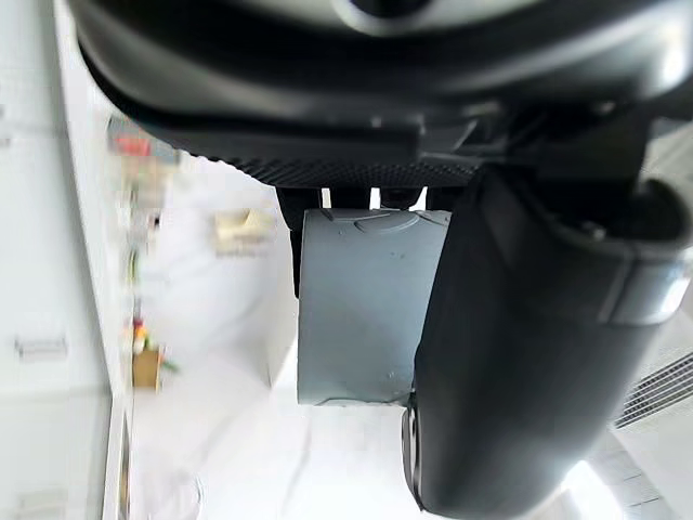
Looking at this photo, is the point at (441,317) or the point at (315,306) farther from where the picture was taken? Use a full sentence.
Of the point at (441,317) and the point at (315,306), the more remote from the camera is the point at (315,306).
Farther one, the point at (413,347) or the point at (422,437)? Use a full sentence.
From the camera's viewpoint, the farther of the point at (413,347) and the point at (422,437) is the point at (413,347).
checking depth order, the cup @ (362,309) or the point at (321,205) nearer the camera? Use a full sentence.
Of the cup @ (362,309) and the point at (321,205), the shallower in depth is the cup @ (362,309).
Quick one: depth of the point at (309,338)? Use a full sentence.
The scene depth at the point at (309,338) is 10.6 centimeters.
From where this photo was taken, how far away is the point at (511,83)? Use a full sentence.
Measured from the camera, the point at (511,83) is 4.0 centimeters away.
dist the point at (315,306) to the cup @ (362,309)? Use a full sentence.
The distance separating the point at (315,306) and the cup @ (362,309) is roughly 1.5 centimeters.
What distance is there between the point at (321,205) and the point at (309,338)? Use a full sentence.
The distance separating the point at (321,205) and the point at (309,338) is roughly 5.2 centimeters.
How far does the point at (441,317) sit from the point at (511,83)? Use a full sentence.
The distance of the point at (511,83) from the point at (441,317) is about 4.2 centimeters.
